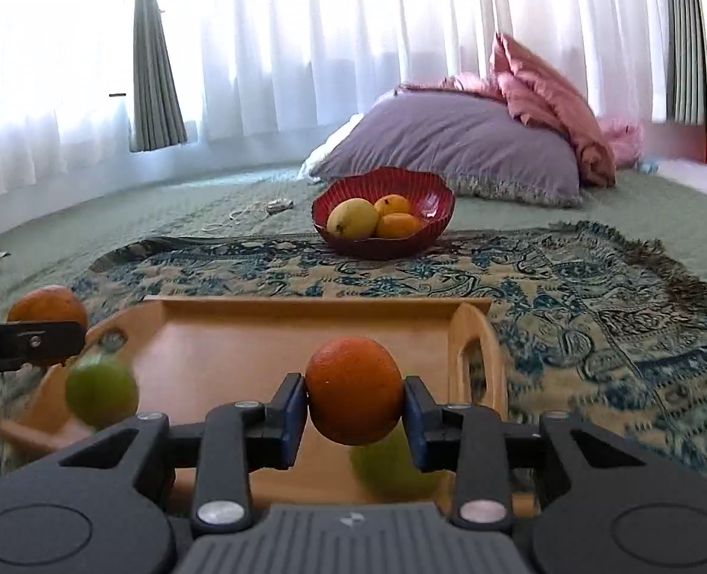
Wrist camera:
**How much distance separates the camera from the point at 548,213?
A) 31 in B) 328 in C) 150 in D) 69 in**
A

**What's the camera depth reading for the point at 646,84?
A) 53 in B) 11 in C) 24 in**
A

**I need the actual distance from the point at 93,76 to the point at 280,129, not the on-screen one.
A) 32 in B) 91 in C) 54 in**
A

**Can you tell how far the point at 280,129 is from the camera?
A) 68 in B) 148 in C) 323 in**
A

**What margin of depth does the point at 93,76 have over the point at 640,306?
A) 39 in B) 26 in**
A

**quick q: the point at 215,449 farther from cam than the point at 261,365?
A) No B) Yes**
A

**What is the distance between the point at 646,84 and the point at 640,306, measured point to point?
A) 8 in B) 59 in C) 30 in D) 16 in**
B

